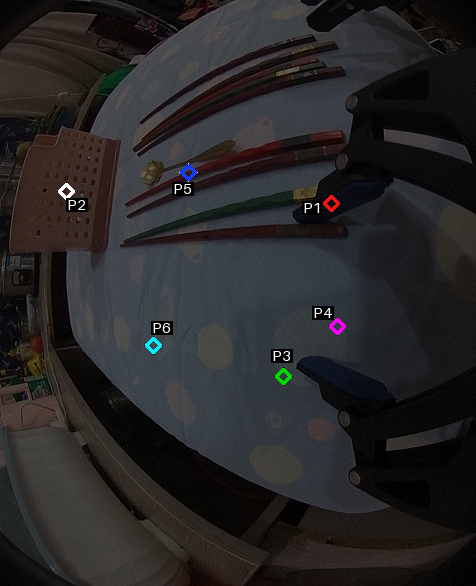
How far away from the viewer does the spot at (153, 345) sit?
0.210 metres
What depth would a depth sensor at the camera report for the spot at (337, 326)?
0.113 metres
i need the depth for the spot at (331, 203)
0.086 metres
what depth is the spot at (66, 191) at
0.207 metres
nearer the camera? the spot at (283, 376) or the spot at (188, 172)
the spot at (283, 376)
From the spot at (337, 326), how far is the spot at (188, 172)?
0.162 metres
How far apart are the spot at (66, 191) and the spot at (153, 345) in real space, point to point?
0.230 metres
